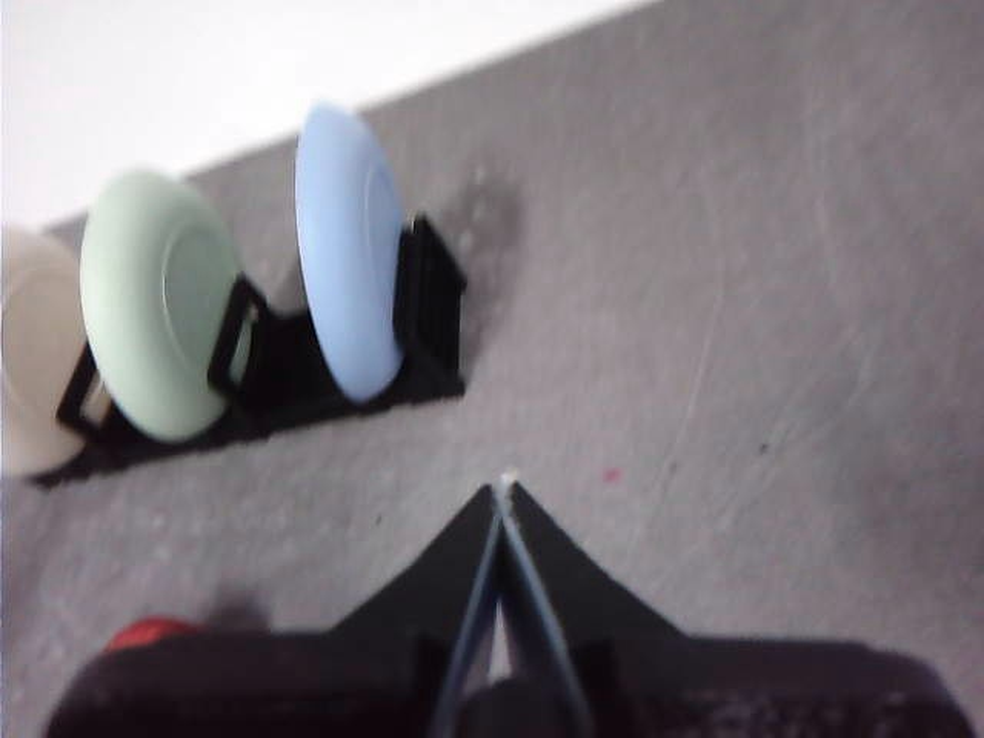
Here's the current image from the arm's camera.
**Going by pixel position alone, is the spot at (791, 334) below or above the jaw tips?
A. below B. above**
B

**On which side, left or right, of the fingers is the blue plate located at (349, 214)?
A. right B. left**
B

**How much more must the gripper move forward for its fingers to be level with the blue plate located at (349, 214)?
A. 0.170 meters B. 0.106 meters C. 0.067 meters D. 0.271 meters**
D

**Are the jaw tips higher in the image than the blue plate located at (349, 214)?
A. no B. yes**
A

